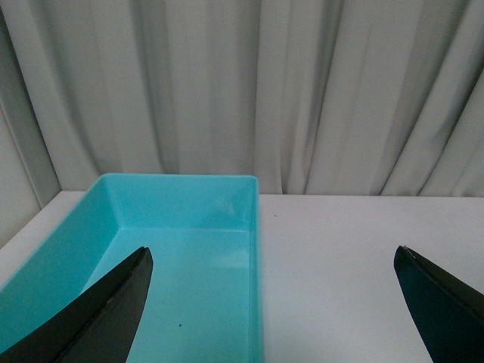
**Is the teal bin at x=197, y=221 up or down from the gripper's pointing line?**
Move down.

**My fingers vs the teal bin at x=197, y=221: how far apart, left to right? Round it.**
Best guess: 8 centimetres to the left.

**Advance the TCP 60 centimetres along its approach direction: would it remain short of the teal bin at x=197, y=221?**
no

